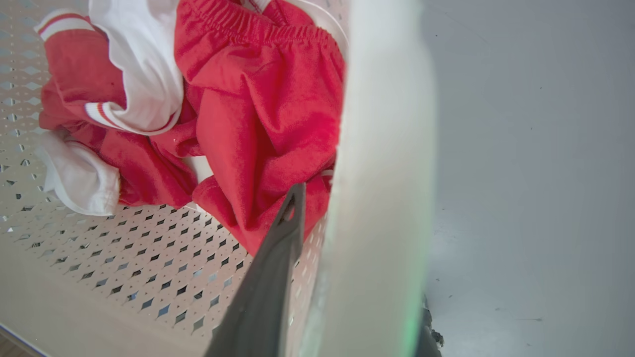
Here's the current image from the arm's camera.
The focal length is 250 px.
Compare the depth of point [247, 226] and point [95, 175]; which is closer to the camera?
Point [247, 226]
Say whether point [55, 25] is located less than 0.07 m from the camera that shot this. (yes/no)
No
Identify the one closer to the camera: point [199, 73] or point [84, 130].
Point [199, 73]
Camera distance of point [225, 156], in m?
0.153 m
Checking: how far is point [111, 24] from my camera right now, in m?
0.166 m
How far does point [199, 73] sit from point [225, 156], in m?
0.061 m
